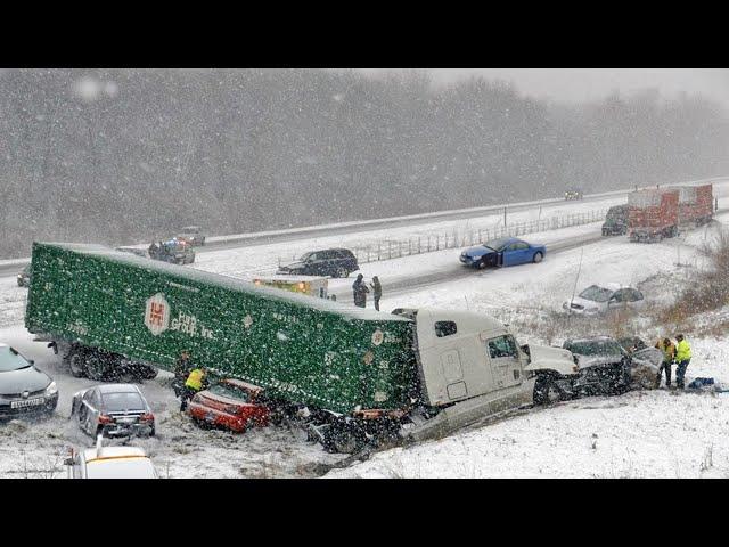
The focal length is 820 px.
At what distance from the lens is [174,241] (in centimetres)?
4228

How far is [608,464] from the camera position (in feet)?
46.8

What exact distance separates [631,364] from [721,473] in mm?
7045

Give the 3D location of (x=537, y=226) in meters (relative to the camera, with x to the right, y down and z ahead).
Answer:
(13.08, -3.58, 62.09)

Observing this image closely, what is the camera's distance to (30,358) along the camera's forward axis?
928 inches

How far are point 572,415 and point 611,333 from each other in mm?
12431

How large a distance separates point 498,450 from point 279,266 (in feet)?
87.2

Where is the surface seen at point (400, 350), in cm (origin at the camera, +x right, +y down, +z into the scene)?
(76, 164, 1745)

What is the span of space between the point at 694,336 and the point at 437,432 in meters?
13.3

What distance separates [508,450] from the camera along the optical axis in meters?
15.3

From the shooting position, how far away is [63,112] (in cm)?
7112

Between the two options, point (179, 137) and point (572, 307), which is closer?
point (572, 307)

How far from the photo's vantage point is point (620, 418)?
1742 cm

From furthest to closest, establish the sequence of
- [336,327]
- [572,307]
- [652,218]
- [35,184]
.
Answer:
[35,184]
[652,218]
[572,307]
[336,327]

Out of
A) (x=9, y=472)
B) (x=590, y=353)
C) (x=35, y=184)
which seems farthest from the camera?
(x=35, y=184)

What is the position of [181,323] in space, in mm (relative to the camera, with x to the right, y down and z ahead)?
(-4481, 1214, 20078)

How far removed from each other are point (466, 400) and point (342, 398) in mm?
2794

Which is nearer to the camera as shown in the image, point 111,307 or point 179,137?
point 111,307

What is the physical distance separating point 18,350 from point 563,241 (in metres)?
36.9

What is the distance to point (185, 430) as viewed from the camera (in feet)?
59.2

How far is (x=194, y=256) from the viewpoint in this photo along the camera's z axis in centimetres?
4222

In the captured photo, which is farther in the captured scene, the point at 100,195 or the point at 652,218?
the point at 100,195

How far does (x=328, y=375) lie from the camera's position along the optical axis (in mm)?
17453
